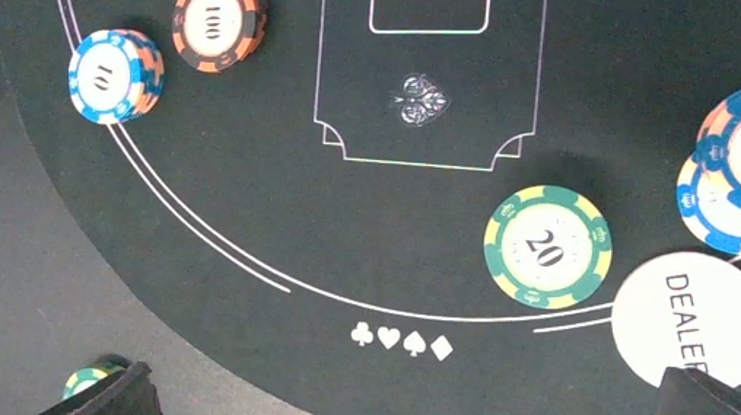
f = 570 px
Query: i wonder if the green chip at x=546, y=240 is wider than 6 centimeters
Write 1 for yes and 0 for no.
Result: 0
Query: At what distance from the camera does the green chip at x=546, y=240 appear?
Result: Its depth is about 18 centimeters.
